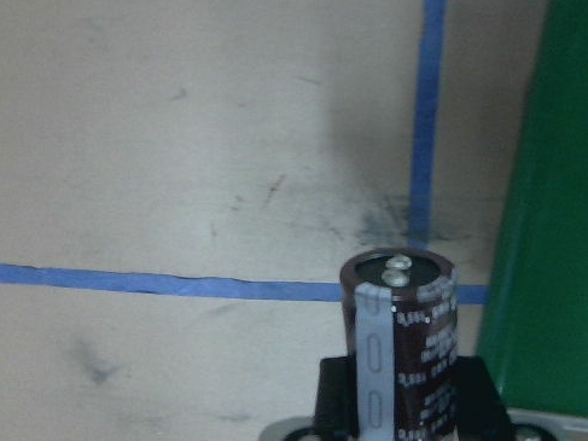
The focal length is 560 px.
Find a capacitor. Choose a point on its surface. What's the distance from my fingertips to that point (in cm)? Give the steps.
Where the fingertips would meet: at (400, 392), depth ≈ 16.0 cm
Capacitor: at (400, 317), depth ≈ 13.3 cm
Ahead = object depth - fingertip depth = 13.3 - 16.0 = -2.7 cm
Right of the fingertips ≈ -0.2 cm
Down from the fingertips ≈ -2.8 cm
Total distance = √(ahead² + right² + down²) = √((-2.7)² + (-0.2)² + (-2.8)²) = 3.9 cm
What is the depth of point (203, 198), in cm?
27.0
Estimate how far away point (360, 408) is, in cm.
14.4
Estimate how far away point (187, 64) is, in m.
0.254
